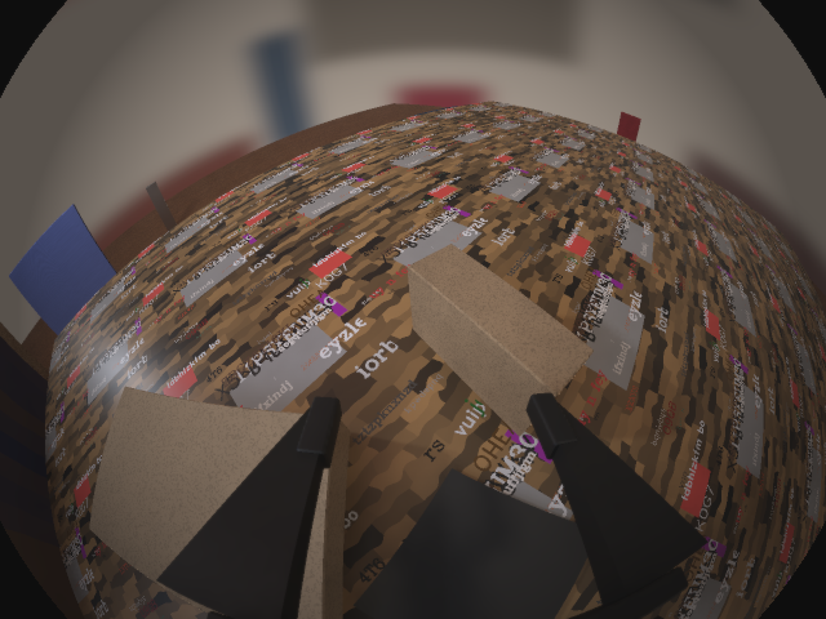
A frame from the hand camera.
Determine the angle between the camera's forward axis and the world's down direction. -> 41°
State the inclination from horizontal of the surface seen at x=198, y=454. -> 0°
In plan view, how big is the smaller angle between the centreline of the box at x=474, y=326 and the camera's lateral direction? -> 53°
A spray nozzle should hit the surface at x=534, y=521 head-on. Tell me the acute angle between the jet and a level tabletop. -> 90°
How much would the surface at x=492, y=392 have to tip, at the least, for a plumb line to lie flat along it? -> 0°
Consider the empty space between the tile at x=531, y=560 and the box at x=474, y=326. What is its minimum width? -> 0.032 m
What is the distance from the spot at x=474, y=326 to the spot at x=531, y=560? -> 0.120 m
